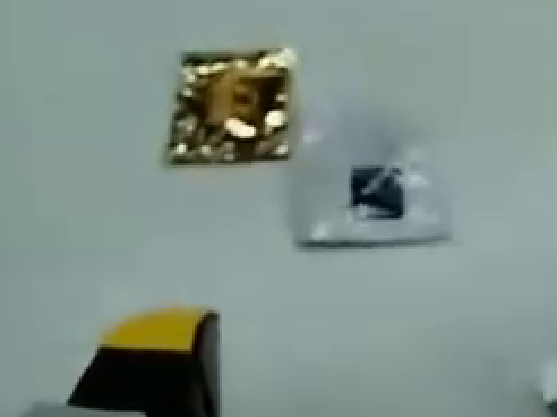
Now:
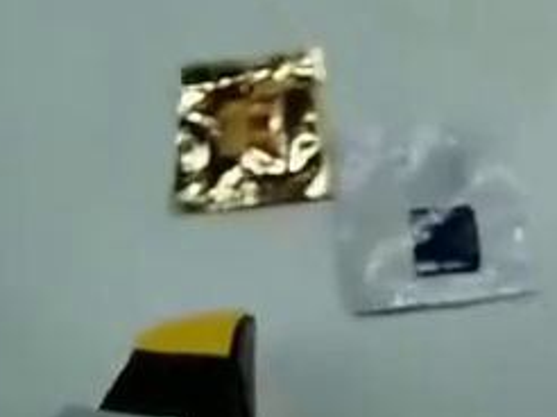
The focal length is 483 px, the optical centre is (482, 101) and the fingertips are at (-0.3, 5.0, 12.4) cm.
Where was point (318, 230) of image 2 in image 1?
[279, 181]
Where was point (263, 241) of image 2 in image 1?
[236, 190]
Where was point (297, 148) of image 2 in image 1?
[269, 120]
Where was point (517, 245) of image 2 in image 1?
[435, 200]
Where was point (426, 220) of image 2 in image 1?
[367, 179]
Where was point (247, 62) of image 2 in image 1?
[236, 52]
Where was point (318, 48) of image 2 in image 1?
[289, 48]
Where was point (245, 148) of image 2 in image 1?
[228, 117]
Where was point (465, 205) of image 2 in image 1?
[395, 167]
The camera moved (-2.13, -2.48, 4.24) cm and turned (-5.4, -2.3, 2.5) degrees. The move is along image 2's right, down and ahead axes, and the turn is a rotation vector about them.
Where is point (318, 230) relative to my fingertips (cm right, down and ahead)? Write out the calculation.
Same point in image 1: (279, 181)
Lens distortion: significant, but it mostly cancels in the depth
Without the rotation = (279, 181) rotated by (5.4, 2.3, -2.5) degrees = (306, 142)
Parallax in y = 142 - 230 = -88 px
Pixels from centre = 142 - 101 = 41 px
Depth = (focal length * move down - pixels from centre * move ahead) / parallax = (483 * (-2.48) - 41 * 4.24) / (-88) = (-1197.84 - 173.84) / (-88) = -1371.68 / (-88) = 15.6 cm
Right of the camera ~ -5.7 cm
Down from the camera ~ 4.4 cm
From the fingertips = (right, down, depth) - fingertips = (-5.7, 4.4, 15.6) - (-0.3, 5.0, 12.4) = (-5.4, -0.6, 3.2) cm
Is that point where the fingertips would close? no
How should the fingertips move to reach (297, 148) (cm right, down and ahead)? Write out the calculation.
Same point in image 1: (269, 120)
Lens distortion: significant, but it mostly cancels in the depth
Without the rotation = (269, 120) rotated by (5.4, 2.3, -2.5) degrees = (292, 83)
Parallax in y = 83 - 148 = -65 px
Pixels from centre = 83 - 101 = -18 px
Depth = (focal length * move down - pixels from centre * move ahead) / parallax = (483 * (-2.48) - (-18) * 4.24) / (-65) = (-1197.84 - (-76.32)) / (-65) = -1121.52 / (-65) = 17.3 cm
Right of the camera ~ -6.9 cm
Down from the camera ~ 1.8 cm
From the fingertips = (right, down, depth) - fingertips = (-6.9, 1.8, 17.3) - (-0.3, 5.0, 12.4) = (-6.6, -3.2, 4.9) cm
Is that point where the fingertips would close? no
